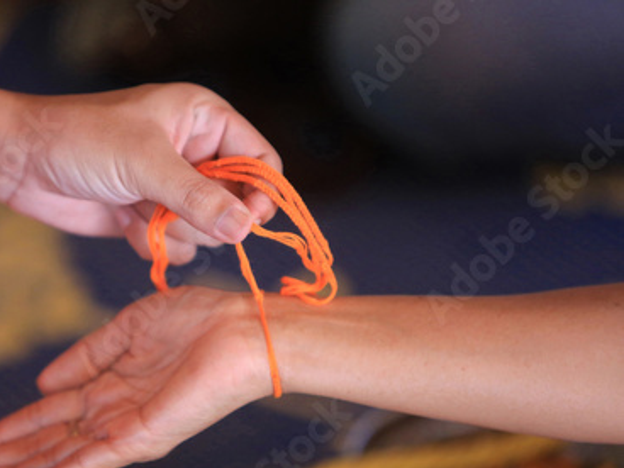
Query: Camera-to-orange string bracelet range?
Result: Close to 653 millimeters.
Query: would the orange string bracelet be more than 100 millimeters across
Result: Nope
